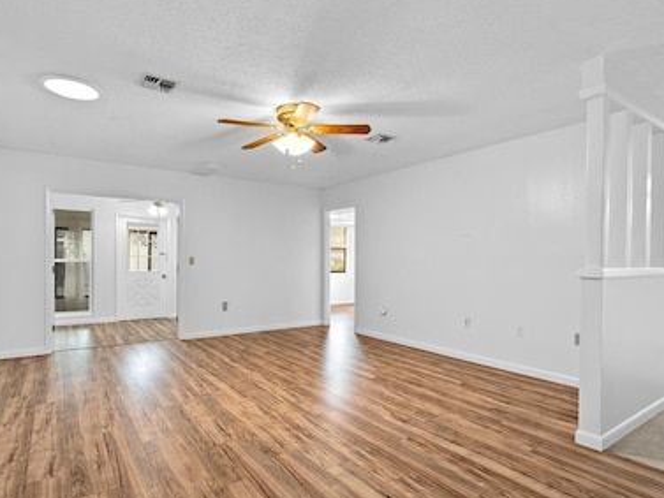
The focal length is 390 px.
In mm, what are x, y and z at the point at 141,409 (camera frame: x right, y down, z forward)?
(-1461, 1236, 2948)

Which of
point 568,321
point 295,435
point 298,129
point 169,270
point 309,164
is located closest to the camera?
point 295,435

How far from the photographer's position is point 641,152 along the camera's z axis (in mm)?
3093

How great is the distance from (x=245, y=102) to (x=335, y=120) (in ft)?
2.69

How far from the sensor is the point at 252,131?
3.93 meters

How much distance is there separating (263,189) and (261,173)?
681mm

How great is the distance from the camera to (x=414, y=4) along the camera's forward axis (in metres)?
1.96

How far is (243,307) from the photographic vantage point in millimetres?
6203

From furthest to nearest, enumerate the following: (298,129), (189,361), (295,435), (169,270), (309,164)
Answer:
(169,270)
(309,164)
(189,361)
(298,129)
(295,435)

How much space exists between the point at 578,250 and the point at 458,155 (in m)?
1.75

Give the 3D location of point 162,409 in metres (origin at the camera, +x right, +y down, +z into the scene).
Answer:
(-1.30, 1.24, 2.95)

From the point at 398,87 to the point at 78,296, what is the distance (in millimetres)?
6953

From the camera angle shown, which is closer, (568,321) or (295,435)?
(295,435)

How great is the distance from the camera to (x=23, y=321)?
453 centimetres

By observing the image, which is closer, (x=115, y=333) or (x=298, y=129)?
(x=298, y=129)

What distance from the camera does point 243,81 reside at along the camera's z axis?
2.75 m

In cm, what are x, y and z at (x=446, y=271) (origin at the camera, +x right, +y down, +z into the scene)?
(142, 30, 491)

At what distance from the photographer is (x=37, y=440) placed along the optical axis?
7.85 ft

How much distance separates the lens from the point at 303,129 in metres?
3.08

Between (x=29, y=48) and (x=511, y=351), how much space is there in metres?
4.68

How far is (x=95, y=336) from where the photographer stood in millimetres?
5800

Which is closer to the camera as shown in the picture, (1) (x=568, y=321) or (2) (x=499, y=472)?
(2) (x=499, y=472)

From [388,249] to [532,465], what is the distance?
12.5ft
